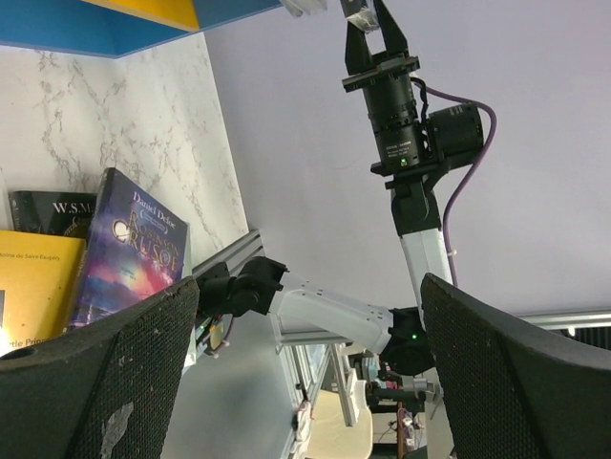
As the picture shows it, must the black book at (45, 212) be moved right or left so that it lines up with the unmoving gripper? Format: JSON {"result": "right"}
Is the purple book at (135, 257) at a distance of at most 20 centimetres from the gripper's fingertips, in a straight line? Format: JSON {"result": false}
Is the gripper's fingertip position short of the black book at (45, 212) after moving 20 centimetres forward? Format: JSON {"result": false}
